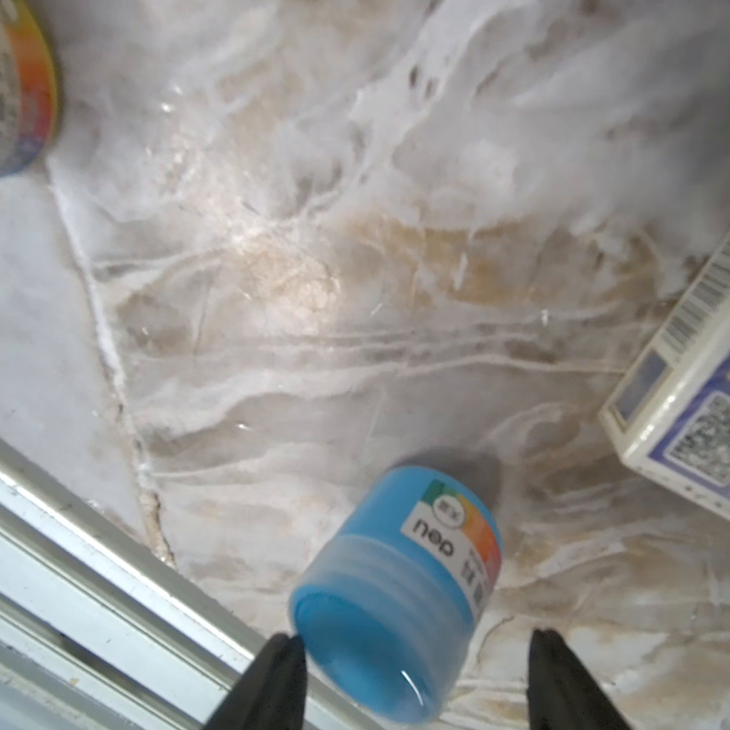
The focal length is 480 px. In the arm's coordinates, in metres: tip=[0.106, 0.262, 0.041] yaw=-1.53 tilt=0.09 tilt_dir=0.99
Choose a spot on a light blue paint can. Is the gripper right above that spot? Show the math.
Light blue paint can: at (396, 588)
Going straight down, the gripper lands at: (421, 656)
Offset right in the picture ≈ -0.005 m
Offset up in the picture ≈ 0.015 m
Picture right, in the arm's axes = (cos(yaw), sin(yaw)) = (cos(-1.53), sin(-1.53)) = (0.041, -0.999)
Picture up, in the arm's axes = (-sin(yaw), cos(yaw)) = (0.999, 0.041)
Move = offset right * picture right + offset up * picture up = -0.005 * (0.041, -0.999) + 0.015 * (0.999, 0.041) = (0.015, 0.006) m
Goal = tip + move = (0.106, 0.262) + (0.015, 0.006) = (0.121, 0.268) m
Distance to move = sqrt(0.015^2 + 0.006^2) = 0.016 m
Lined up (within 0.02 m)? 0.016 < 0.02, so yes
